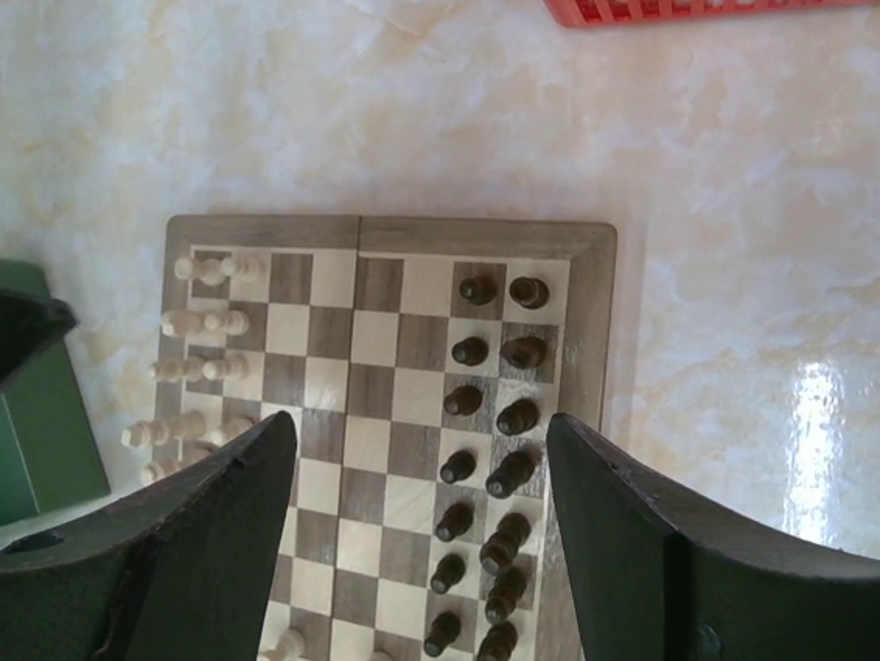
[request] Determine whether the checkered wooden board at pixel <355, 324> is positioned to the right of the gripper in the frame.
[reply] nope
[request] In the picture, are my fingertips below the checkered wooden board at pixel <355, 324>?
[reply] Yep.
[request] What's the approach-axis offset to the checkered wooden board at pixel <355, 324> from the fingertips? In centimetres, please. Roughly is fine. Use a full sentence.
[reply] The remaining forward travel before the fingers are even with the checkered wooden board at pixel <355, 324> is 16 centimetres.
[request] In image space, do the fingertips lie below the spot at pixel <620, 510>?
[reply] Nope.
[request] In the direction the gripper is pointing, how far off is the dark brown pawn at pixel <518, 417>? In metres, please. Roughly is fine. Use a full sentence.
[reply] In the gripper's forward direction, the gap from the tips to the dark brown pawn at pixel <518, 417> measures 0.08 metres.
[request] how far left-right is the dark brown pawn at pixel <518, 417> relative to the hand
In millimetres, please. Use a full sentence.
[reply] In the left-right direction, the dark brown pawn at pixel <518, 417> is displaced from the claw by 43 millimetres to the right.
